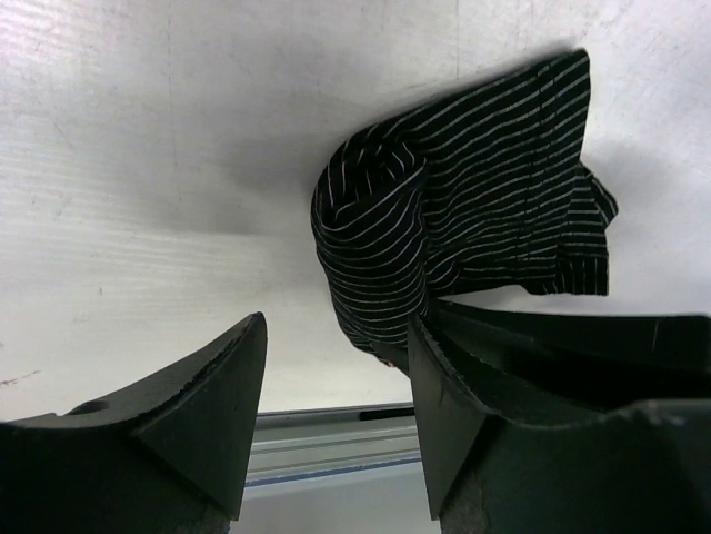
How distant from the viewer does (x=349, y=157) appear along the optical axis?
15.5cm

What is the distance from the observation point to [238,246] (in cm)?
17.7

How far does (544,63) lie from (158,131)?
0.446 feet

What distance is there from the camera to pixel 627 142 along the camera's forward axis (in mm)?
201

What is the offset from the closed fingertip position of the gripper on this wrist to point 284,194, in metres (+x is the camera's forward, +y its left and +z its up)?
(0.017, 0.021, 0.047)

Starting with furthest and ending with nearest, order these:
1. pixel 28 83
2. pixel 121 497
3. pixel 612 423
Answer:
pixel 28 83 → pixel 121 497 → pixel 612 423

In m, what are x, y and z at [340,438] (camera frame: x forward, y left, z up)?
(0.334, 0.010, -0.128)

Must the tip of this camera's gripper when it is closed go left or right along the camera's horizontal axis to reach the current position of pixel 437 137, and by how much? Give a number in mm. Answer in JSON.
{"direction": "right", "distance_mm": 36}

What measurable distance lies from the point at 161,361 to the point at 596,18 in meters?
0.231

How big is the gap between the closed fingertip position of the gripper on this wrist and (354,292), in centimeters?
2.5

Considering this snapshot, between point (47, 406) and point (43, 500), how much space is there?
0.663ft

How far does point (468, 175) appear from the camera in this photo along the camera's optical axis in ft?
0.574

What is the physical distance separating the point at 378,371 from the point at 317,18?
0.204m

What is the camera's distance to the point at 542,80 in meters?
0.157

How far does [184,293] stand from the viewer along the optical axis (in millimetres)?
186

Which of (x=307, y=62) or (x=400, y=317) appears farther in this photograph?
(x=400, y=317)

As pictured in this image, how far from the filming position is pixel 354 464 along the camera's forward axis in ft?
1.234

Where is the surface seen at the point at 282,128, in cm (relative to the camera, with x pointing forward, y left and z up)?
(14.8, 2.4, 4.9)

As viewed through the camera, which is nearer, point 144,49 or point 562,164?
point 144,49

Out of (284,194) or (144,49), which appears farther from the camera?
(284,194)

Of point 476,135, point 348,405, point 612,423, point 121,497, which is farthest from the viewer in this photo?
point 348,405

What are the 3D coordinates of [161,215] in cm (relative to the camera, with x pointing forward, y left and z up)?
(15.7, 6.9, 2.1)

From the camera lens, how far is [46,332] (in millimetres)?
178

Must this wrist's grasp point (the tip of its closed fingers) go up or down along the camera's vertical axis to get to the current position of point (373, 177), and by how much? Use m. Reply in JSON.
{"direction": "up", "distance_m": 0.051}

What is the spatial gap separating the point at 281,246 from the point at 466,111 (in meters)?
0.089

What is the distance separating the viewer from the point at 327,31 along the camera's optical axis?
131mm

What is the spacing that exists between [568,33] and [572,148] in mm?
44
